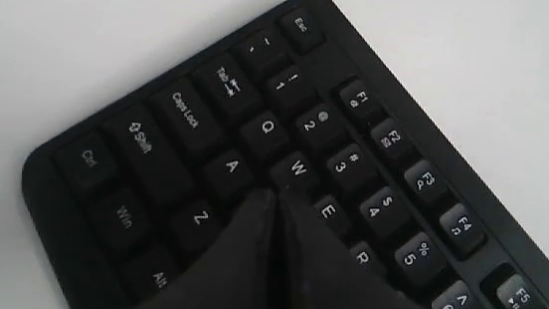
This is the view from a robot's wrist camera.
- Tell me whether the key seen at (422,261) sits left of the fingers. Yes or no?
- no
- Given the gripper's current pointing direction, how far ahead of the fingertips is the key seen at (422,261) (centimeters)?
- That'd be 4 cm.
